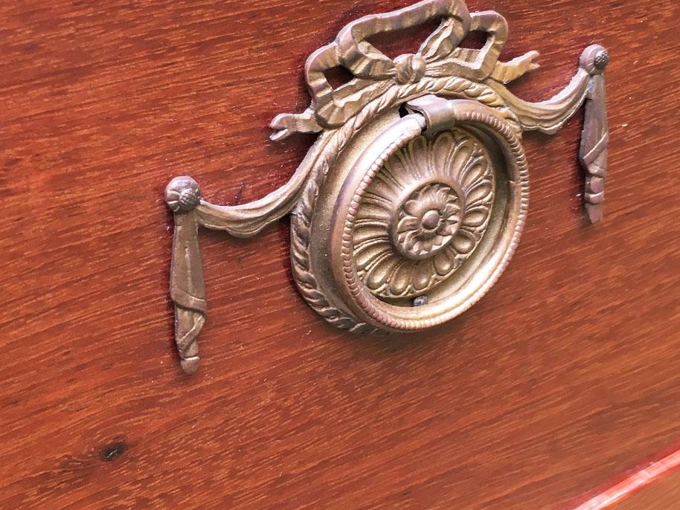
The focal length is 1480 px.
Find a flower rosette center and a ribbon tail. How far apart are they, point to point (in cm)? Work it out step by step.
Flower rosette center: pixel (423, 214), depth: about 31.5 cm
Ribbon tail: pixel (188, 290), depth: about 29.5 cm
Gap across the image: about 5.0 cm
Depth gap = 31.5 - 29.5 = 2.0 cm
Total distance = sqrt(gap across the image^2 + depth gap^2) = sqrt(5.0^2 + 2.0^2) = 5.4 cm
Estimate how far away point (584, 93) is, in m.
0.337
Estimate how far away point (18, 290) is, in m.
0.280
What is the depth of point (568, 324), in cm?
36.8
